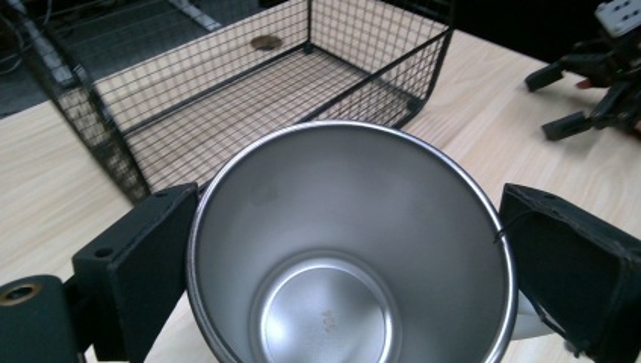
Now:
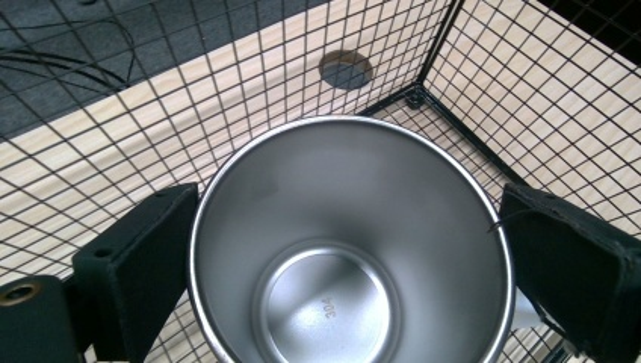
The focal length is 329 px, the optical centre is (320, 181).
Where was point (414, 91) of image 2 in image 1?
[307, 46]
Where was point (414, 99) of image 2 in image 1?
[307, 50]
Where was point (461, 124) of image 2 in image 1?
[333, 56]
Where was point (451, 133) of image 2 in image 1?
[329, 62]
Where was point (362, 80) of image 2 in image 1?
[275, 47]
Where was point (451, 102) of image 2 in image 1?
[329, 50]
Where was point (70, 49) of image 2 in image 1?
hidden
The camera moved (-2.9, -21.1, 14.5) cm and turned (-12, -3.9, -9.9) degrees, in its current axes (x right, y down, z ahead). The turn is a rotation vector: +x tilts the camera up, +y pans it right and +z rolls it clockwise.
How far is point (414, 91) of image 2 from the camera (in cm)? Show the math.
Same point in image 1: (307, 46)
Lens distortion: small
Without the rotation = (307, 46) rotated by (12, 3.9, 9.9) degrees = (362, -42)
Parallax in y = -42 − 91 = -133 px
Pixels from centre = -42 − 181 = -223 px
Depth = (focal length × move down − pixels from centre × move ahead) / parallax = (329 × (-21.1) − (-223) × 14.5) / (-133) = (-6941.9 − (-3233.5)) / (-133) = -3708.4 / (-133) = 27.9 cm
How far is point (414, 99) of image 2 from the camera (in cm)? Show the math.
Same point in image 1: (307, 50)
Lens distortion: small
Without the rotation = (307, 50) rotated by (12, 3.9, 9.9) degrees = (361, -37)
Parallax in y = -37 − 99 = -136 px
Pixels from centre = -37 − 181 = -218 px
Depth = (focal length × move down − pixels from centre × move ahead) / parallax = (329 × (-21.1) − (-218) × 14.5) / (-136) = (-6941.9 − (-3161)) / (-136) = -3780.9 / (-136) = 27.8 cm
